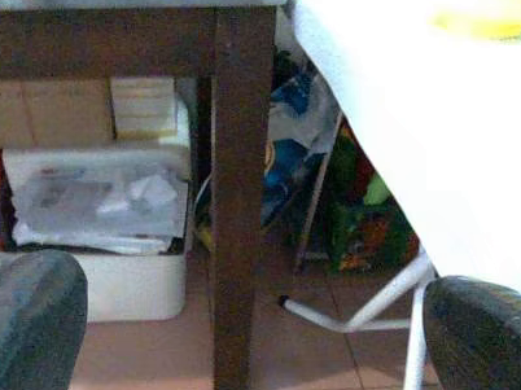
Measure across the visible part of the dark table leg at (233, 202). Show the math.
True span ~ 6.1 cm
Opposite edges: (212, 202), (259, 203)
Span in pixels = sqrt((259 - 212)**2 + (203 - 202)**2) = 47 px
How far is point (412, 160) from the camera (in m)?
0.276
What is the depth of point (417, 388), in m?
0.756
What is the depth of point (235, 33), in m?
0.533
